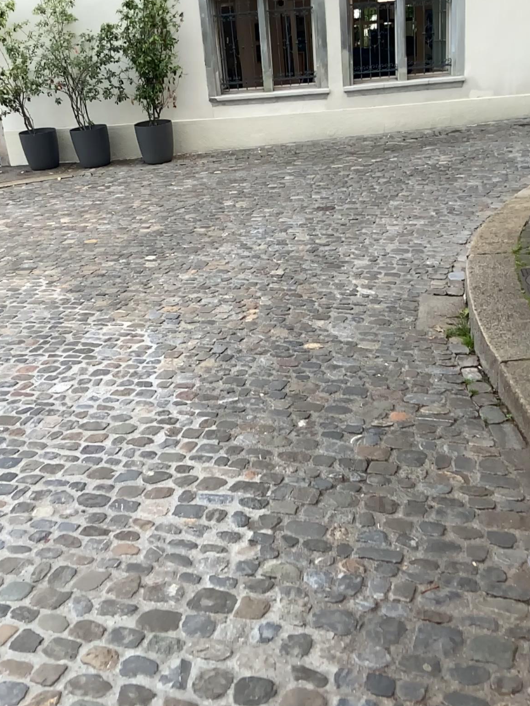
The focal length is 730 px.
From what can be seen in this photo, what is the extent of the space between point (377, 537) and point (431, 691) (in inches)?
24.4

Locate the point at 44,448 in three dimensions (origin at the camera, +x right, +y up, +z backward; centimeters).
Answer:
(-95, -41, -320)

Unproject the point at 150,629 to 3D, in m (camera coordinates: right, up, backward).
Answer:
(-0.32, -0.78, -2.11)

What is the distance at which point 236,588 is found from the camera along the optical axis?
2.23 metres

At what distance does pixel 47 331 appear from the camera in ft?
14.8

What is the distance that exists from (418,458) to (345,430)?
0.36m

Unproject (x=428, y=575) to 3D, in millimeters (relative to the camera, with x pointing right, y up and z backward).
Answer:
(484, -656, -2188)

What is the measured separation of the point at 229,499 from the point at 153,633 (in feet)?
2.12

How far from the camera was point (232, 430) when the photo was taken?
10.3ft

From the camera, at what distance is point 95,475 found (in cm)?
293

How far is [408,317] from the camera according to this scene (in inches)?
168

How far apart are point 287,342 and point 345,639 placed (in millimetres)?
2198

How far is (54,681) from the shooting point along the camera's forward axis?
1981 millimetres

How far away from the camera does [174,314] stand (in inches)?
180

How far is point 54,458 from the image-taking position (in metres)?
3.11

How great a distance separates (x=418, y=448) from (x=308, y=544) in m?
0.73

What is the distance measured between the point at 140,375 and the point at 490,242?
258 centimetres

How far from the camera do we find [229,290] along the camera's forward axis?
4.92 m
